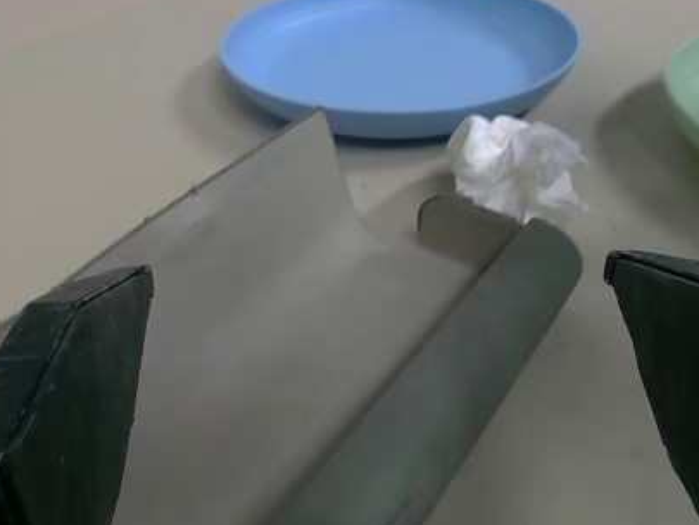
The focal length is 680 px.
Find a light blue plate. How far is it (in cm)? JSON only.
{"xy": [406, 40], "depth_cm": 39.1}
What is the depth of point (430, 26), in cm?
40.4
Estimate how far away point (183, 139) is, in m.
0.321
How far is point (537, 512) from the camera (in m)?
0.158
